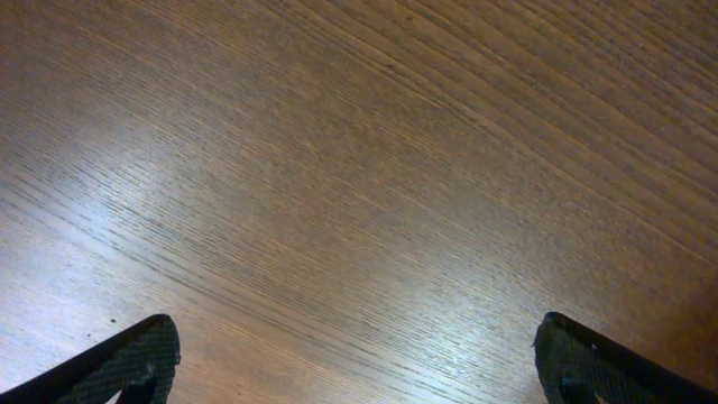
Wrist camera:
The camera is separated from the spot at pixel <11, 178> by 0.21 m.
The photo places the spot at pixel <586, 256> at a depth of 0.18 m.
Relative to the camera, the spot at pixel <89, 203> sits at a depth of 0.21 m.
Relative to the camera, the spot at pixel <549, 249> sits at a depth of 0.18 m.
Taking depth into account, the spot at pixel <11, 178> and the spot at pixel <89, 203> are 0.05 m apart.
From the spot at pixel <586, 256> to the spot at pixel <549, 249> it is 0.02 m.
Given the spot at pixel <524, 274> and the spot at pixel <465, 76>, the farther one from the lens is the spot at pixel <524, 274>.
